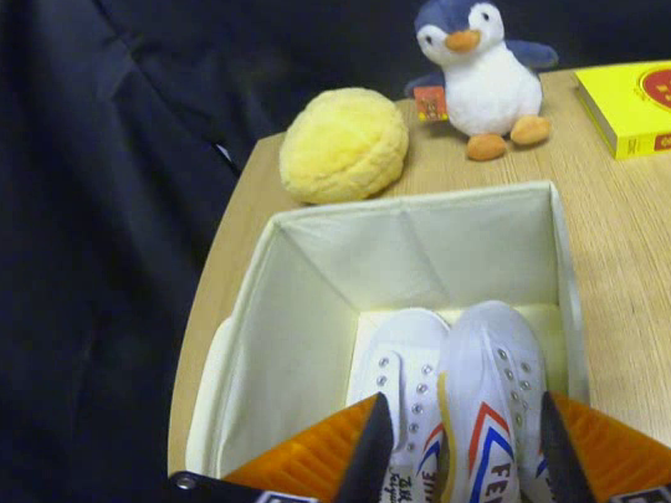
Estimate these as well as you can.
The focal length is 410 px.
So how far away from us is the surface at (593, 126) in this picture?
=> 417 mm
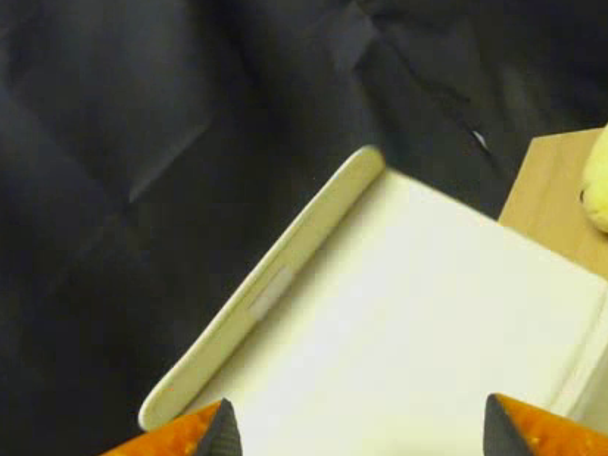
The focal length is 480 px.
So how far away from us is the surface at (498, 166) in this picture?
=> 958 mm
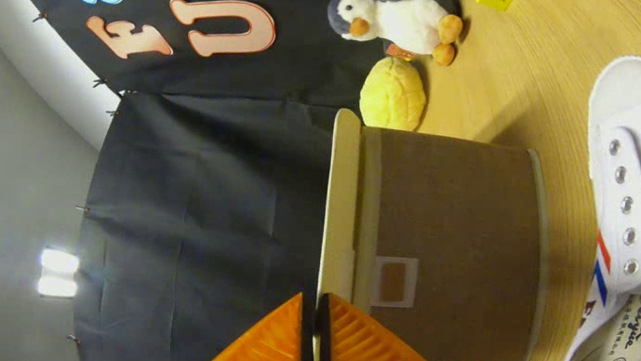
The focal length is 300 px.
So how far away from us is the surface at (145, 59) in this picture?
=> 987 mm
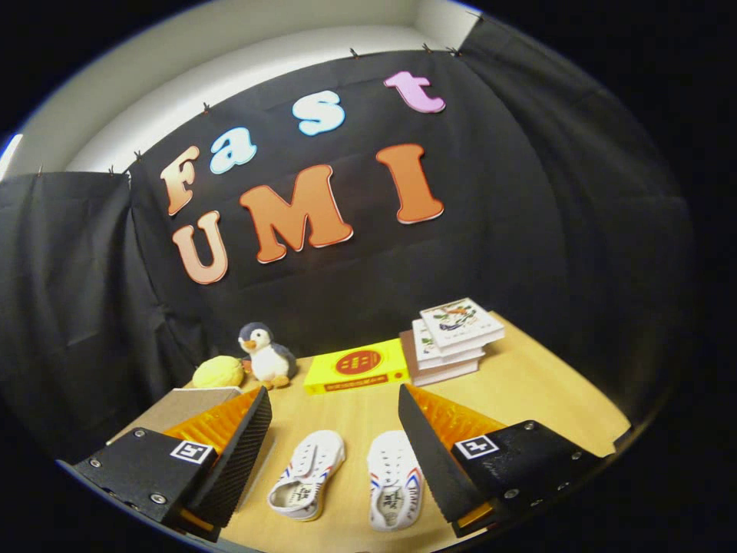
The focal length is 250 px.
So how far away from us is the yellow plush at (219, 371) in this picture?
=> 578 mm
